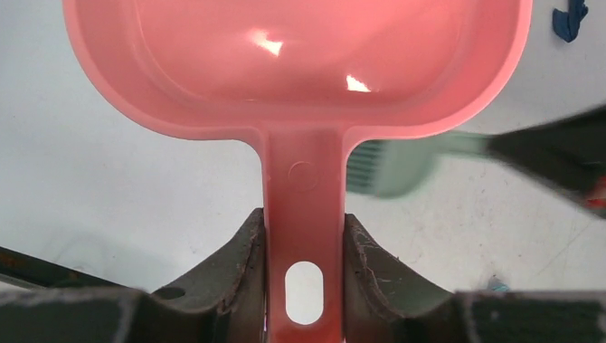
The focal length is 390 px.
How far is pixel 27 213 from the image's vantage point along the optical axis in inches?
12.19

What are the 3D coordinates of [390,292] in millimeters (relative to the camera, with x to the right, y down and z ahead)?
(17, 24, 75)

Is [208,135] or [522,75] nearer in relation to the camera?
[208,135]

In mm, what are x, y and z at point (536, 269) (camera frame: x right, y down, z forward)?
(286, 119, 462)

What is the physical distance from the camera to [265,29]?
14.1 cm

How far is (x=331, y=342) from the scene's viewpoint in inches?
4.84

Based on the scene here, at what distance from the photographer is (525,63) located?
486 mm

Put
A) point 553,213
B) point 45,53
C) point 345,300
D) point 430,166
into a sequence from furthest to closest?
1. point 553,213
2. point 430,166
3. point 45,53
4. point 345,300

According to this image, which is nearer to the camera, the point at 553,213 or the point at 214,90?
the point at 214,90

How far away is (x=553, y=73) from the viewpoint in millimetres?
500

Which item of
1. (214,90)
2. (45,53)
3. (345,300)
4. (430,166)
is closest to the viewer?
(345,300)

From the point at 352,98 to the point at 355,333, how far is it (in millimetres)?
87

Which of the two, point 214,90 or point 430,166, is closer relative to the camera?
point 214,90

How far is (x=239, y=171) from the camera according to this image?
1.190 feet

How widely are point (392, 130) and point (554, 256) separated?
0.47 metres

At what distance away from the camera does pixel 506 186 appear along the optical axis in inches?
18.04

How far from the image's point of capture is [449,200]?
1.416 feet

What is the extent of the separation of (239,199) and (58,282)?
158 millimetres

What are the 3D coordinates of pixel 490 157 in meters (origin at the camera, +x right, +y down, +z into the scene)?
(0.146, -0.011, 0.297)

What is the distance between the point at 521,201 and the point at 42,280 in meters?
0.50

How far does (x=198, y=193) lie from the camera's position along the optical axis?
1.147 ft

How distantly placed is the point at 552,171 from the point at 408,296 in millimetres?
243

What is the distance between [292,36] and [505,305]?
12.6 cm
